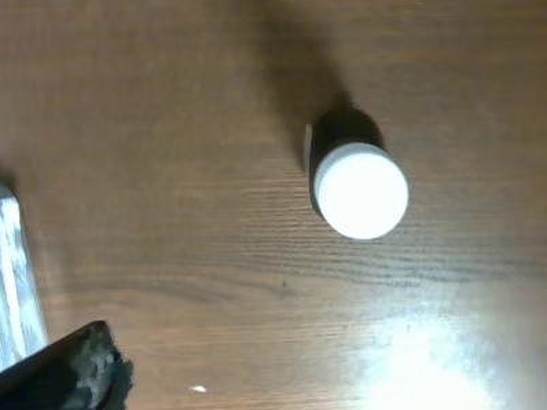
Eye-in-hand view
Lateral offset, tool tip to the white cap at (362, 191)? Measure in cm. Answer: Right by 1.3 centimetres.
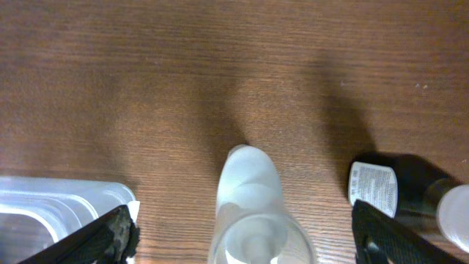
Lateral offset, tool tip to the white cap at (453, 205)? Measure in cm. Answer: Right by 10.1 centimetres.
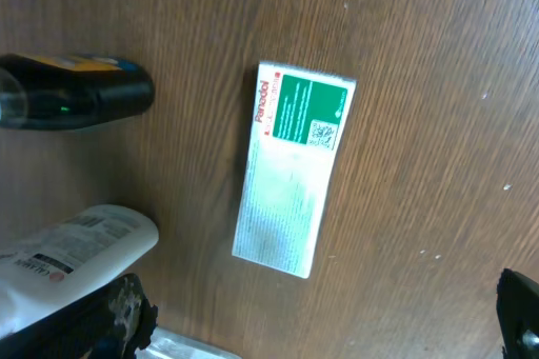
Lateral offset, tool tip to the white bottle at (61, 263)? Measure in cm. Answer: Left by 13.7 centimetres.
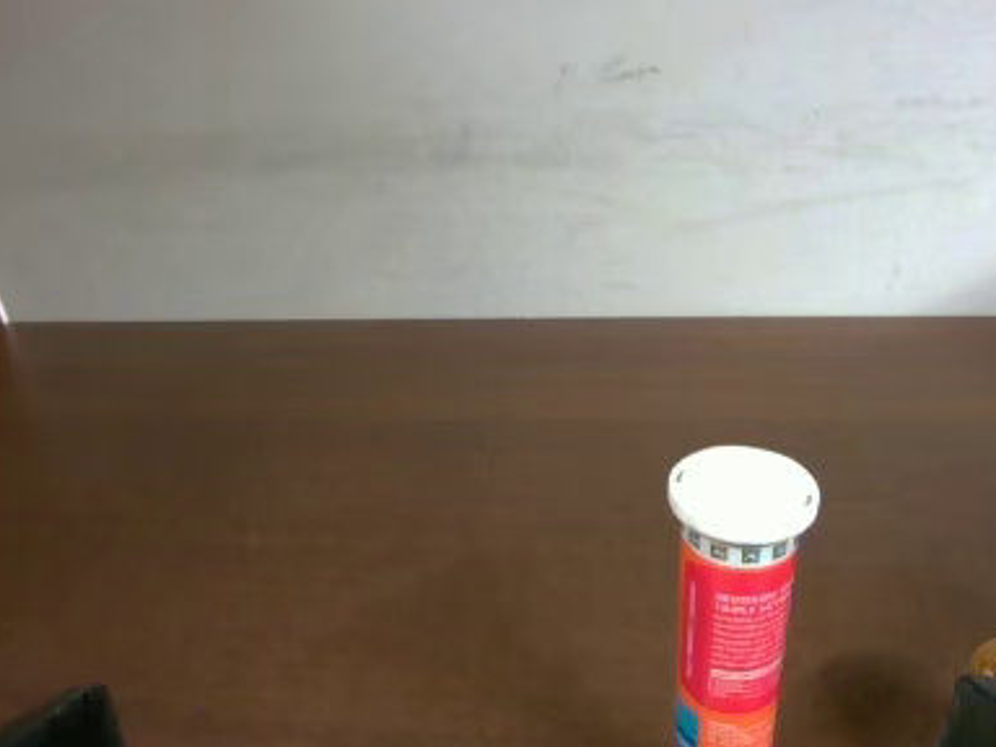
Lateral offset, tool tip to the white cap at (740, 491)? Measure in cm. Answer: Right by 4.5 centimetres.
